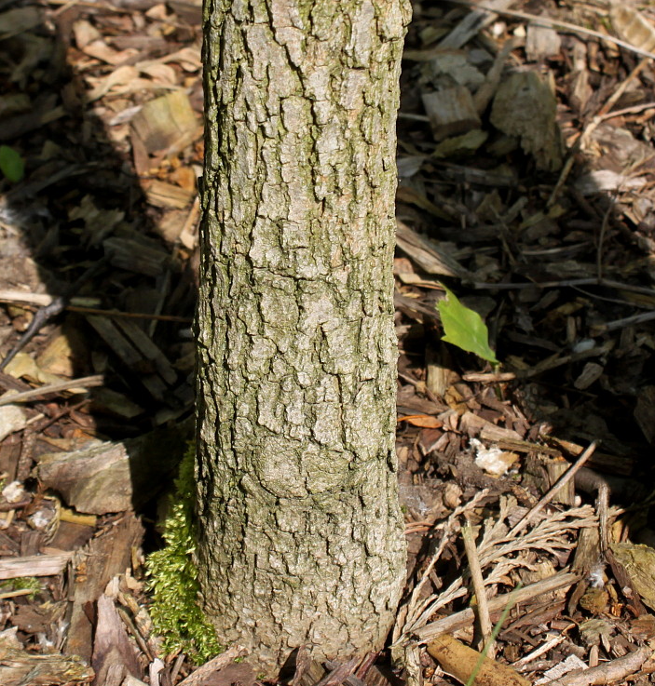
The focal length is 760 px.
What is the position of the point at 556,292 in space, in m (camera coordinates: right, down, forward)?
(1.03, -0.23, 3.40)

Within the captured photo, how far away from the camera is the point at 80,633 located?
99.0 inches

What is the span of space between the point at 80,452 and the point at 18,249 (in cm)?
139

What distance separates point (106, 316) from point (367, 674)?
191cm

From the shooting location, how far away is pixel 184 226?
3819 mm

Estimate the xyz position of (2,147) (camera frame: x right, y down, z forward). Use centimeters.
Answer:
(-173, -104, 408)

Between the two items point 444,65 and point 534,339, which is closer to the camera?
point 534,339

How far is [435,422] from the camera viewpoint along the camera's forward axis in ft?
9.93

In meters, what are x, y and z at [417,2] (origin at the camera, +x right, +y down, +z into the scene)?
(0.57, -2.16, 4.83)

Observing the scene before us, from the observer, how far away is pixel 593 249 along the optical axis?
3585 mm

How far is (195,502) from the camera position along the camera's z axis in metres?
2.42

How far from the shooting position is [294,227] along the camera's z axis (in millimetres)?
1750

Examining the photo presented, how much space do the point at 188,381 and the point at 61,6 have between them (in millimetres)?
3121

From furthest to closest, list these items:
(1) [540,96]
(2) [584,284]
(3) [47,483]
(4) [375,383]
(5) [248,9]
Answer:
(1) [540,96]
(2) [584,284]
(3) [47,483]
(4) [375,383]
(5) [248,9]

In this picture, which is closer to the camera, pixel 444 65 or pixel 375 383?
pixel 375 383

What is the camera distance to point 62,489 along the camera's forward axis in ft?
9.18

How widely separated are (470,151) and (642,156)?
2.97 feet

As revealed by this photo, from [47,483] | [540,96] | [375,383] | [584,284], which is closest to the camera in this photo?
[375,383]

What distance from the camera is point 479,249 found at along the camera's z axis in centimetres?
362

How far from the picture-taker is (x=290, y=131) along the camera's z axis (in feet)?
5.42

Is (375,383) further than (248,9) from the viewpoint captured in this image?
Yes

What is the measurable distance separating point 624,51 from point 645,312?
1981mm

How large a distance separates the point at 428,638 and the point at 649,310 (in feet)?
5.78
